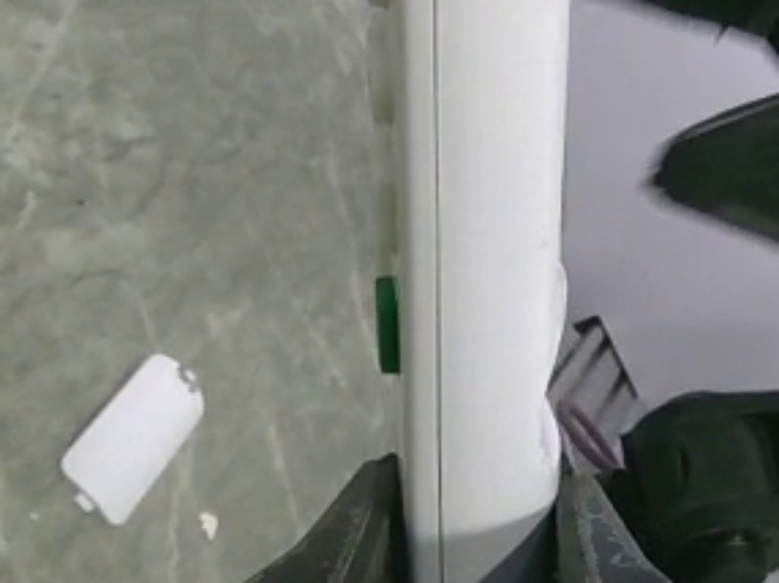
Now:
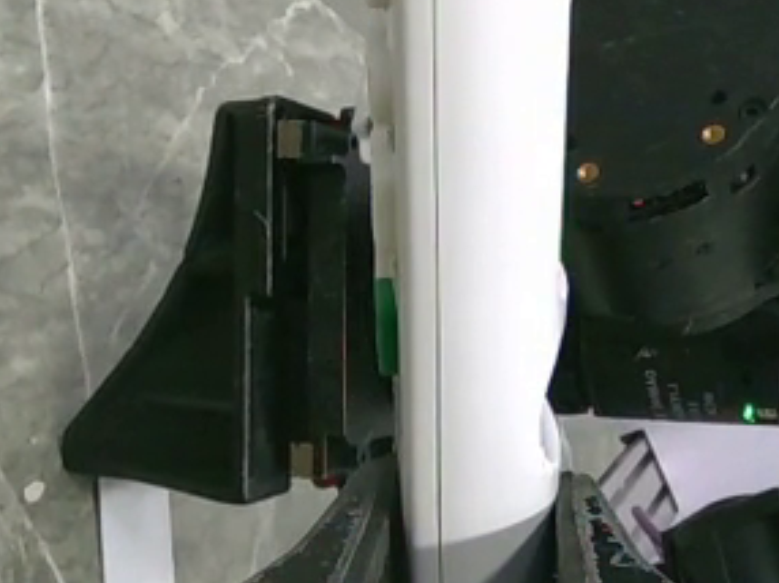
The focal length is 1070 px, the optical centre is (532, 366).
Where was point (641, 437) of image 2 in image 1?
[596, 323]
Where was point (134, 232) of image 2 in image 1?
[6, 162]
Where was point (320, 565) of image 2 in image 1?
on the gripper
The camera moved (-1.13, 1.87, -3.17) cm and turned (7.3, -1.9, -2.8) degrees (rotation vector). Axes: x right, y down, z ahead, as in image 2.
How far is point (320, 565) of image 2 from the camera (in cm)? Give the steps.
In image 1: it moves with the camera, so can't triangulate
Depth by eye ≈ 10.7 cm
